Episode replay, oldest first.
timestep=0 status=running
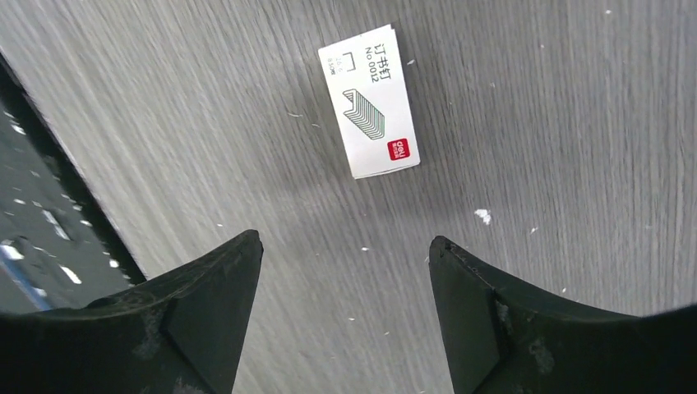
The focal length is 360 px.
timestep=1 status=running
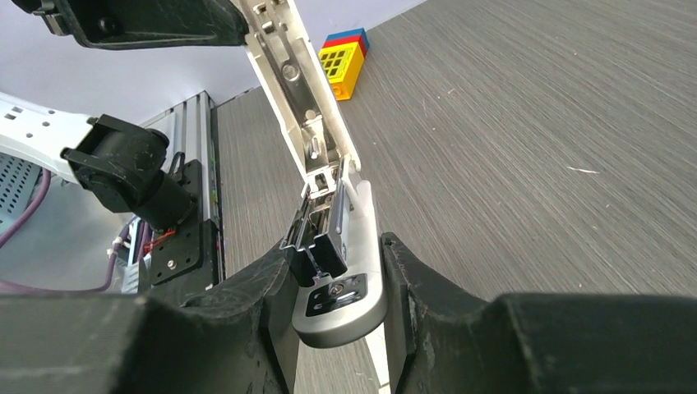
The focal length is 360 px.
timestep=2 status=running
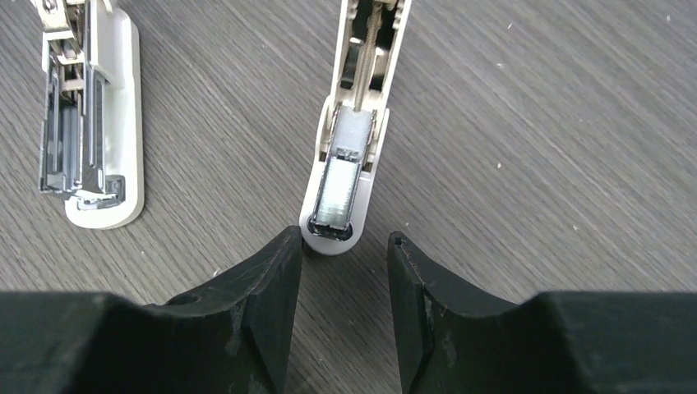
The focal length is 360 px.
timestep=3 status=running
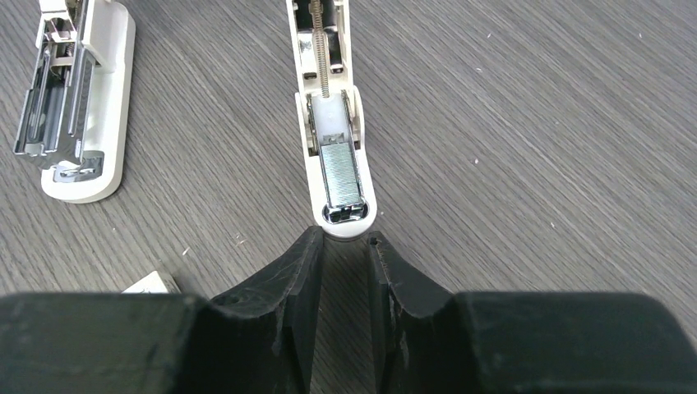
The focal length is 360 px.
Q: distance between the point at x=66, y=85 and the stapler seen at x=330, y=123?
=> 109 mm
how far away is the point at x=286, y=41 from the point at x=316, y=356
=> 154 mm
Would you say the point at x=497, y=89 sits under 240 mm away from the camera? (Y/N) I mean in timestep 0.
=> Y
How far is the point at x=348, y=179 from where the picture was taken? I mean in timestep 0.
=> 174 mm
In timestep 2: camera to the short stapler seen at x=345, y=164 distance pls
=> 146 mm
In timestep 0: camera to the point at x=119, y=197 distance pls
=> 185 mm
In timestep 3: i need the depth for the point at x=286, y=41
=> 187 mm
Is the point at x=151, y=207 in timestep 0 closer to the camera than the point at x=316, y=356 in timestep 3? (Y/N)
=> N
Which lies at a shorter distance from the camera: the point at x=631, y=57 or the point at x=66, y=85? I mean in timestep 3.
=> the point at x=66, y=85
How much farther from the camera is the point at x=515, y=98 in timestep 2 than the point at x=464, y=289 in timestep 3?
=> 27 mm
